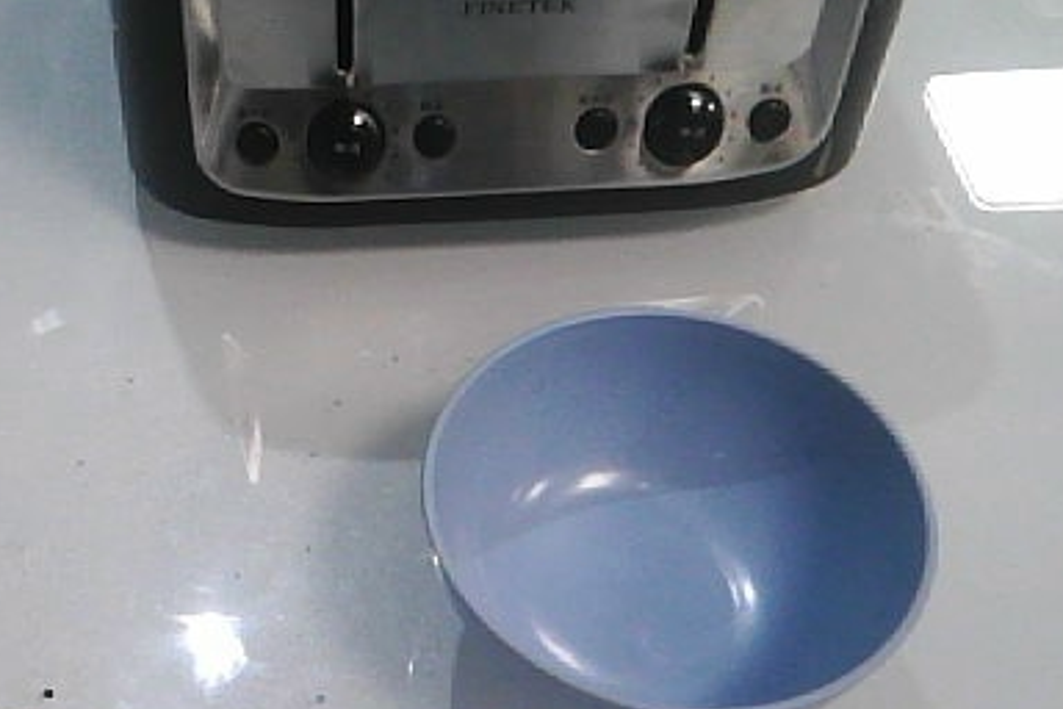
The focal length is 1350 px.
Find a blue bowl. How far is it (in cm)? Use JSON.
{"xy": [671, 510], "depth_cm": 41.9}
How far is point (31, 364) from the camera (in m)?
0.465
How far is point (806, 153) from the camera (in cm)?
47.7
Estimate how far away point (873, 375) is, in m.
0.463
